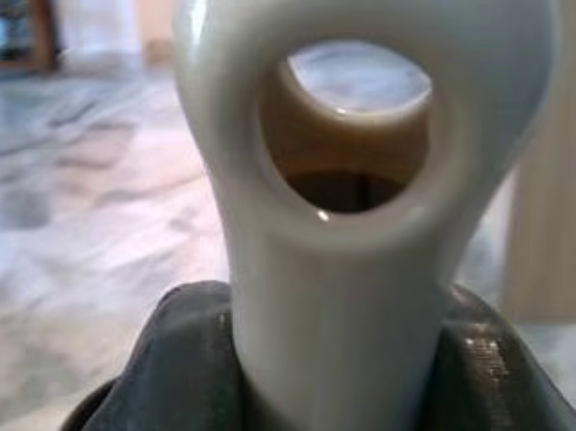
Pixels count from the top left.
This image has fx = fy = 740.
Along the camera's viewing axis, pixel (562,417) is 6.7 cm out.
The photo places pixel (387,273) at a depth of 6.2 cm.
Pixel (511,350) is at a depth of 7.5 cm.
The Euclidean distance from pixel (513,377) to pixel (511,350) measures 0.4 cm.
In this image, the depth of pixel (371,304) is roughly 6.3 cm.
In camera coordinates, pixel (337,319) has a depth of 6.4 cm.
